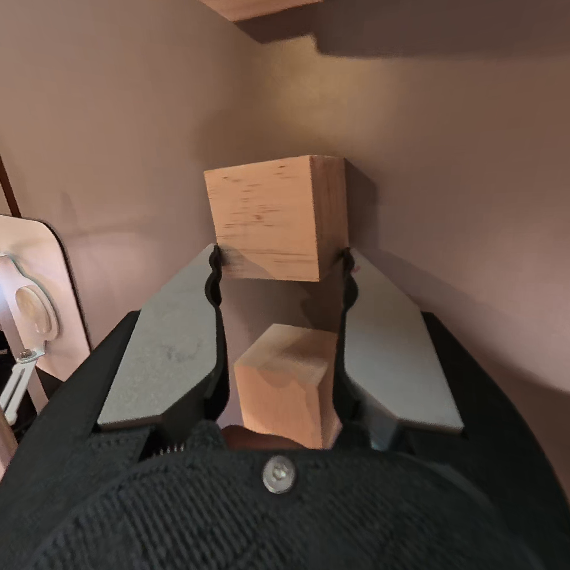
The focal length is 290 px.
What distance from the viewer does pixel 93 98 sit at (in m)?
0.20

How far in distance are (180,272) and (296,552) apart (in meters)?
0.09

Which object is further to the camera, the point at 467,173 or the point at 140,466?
the point at 467,173

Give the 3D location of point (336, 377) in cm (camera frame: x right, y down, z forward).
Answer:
(1.4, 2.4, 7.6)

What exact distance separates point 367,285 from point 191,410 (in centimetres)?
6.9

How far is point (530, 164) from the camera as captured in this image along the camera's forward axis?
4.53 inches

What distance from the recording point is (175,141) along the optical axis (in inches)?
7.25

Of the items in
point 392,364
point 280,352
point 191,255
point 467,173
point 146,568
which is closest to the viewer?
point 146,568

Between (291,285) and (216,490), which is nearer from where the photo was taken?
(216,490)

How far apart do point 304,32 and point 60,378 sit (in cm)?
48.2

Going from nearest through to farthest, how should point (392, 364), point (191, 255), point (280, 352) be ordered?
point (392, 364), point (280, 352), point (191, 255)

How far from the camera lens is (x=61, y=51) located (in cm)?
19.7

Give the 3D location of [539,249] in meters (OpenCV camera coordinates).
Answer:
(0.110, -0.016, 0.124)

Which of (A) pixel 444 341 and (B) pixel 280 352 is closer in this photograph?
(A) pixel 444 341

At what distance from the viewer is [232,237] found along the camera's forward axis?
130mm

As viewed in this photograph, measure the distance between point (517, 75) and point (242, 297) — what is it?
18.0 centimetres

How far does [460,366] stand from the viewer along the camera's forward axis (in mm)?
75

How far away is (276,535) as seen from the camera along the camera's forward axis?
0.146ft

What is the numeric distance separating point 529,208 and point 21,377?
0.50m

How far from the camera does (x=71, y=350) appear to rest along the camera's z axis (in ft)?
1.16

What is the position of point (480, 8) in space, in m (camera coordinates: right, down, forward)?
(0.074, -0.105, 0.104)

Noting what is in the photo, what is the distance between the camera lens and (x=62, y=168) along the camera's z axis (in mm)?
244

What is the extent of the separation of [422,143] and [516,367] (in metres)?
0.12
